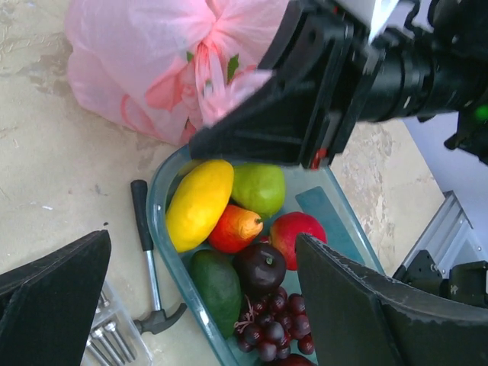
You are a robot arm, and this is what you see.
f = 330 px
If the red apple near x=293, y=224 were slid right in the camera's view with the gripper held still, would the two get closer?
No.
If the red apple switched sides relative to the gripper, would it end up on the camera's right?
No.
